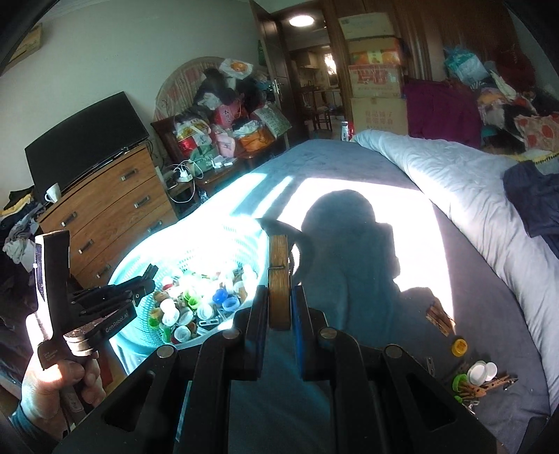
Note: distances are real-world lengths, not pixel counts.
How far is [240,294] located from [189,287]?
0.114 metres

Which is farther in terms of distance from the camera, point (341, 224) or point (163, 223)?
point (163, 223)

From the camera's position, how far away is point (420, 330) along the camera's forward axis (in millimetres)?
284

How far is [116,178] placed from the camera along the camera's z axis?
0.911 m

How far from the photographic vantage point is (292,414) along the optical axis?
224 mm

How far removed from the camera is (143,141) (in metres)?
1.177

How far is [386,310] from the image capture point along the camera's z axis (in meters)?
0.332

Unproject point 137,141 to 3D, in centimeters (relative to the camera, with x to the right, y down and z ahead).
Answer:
(-92.9, -62.7, 109.3)

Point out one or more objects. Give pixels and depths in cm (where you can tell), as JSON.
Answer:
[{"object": "yellow cap", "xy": [459, 346]}, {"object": "wooden clothespin", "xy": [278, 279]}, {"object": "bed", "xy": [349, 168], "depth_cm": 82.7}]

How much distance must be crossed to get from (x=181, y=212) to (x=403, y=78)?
191.8cm

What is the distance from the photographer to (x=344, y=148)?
1.042 metres

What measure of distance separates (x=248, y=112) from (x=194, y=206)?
1002mm

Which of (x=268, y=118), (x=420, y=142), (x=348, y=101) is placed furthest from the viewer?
(x=268, y=118)

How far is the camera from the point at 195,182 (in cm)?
139.6

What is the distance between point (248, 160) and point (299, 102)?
1601mm

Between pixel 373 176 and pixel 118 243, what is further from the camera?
pixel 118 243

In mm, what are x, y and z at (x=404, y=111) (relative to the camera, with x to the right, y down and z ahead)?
(870, -868, 1112)

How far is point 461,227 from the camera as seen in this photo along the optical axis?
1.372 feet
